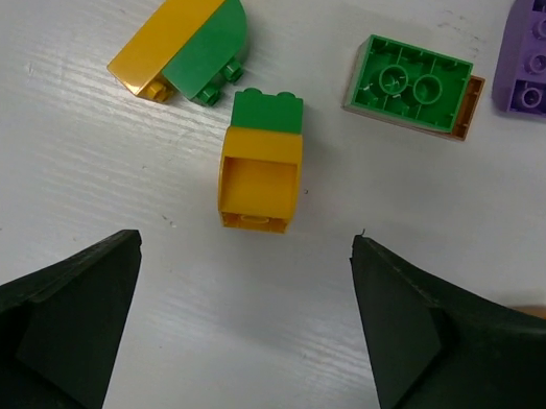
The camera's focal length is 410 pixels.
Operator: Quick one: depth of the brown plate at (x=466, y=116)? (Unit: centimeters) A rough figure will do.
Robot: It's 21 cm away.
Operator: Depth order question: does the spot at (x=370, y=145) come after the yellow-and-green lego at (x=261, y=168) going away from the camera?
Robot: yes
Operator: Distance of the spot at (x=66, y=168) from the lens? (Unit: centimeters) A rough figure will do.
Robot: I'd say 22 cm.
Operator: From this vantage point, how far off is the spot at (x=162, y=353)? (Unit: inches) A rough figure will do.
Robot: 9 in, roughly.
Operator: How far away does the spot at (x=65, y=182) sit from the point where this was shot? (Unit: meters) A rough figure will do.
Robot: Roughly 0.22 m.
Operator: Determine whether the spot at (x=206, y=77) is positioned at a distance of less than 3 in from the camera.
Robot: no
